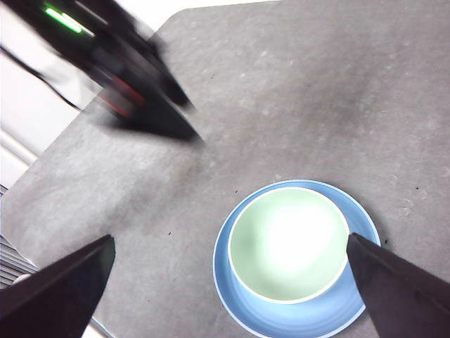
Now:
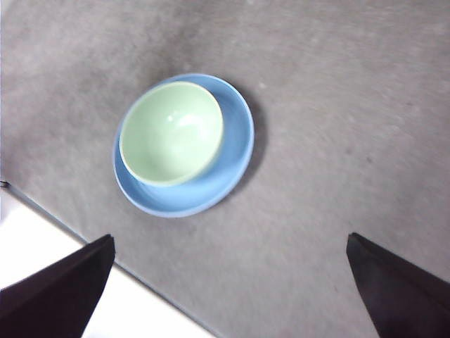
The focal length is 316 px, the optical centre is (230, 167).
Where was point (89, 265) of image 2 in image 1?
on the gripper
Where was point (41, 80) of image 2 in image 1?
[87, 181]
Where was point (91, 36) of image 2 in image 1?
[134, 145]
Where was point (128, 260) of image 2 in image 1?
out of view
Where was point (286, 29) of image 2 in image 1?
[297, 131]
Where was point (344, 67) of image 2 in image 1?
[351, 159]
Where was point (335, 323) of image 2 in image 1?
out of view
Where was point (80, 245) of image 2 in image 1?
[98, 335]
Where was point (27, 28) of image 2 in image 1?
[82, 140]
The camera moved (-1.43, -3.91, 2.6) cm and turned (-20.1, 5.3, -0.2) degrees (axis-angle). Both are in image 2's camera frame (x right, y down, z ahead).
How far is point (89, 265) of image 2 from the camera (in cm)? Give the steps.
Same point in image 1: it moves with the camera, so can't triangulate
Depth by eye ≈ 10.4 cm
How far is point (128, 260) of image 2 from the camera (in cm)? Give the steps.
Same point in image 1: out of view, so can't triangulate
Depth by eye ≈ 41.3 cm
